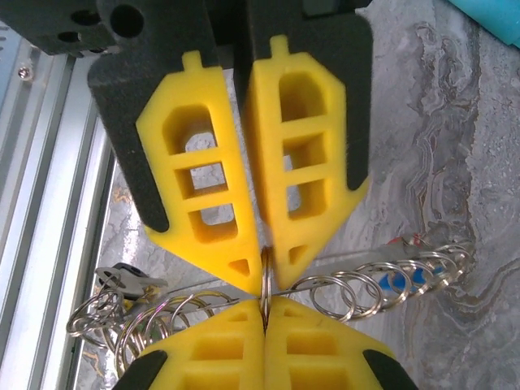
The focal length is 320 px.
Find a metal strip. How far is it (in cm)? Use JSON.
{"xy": [36, 305], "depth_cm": 22.9}
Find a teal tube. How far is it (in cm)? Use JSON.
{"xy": [497, 15], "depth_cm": 29.8}
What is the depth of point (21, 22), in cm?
6.7
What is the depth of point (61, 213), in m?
0.247
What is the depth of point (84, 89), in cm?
27.4
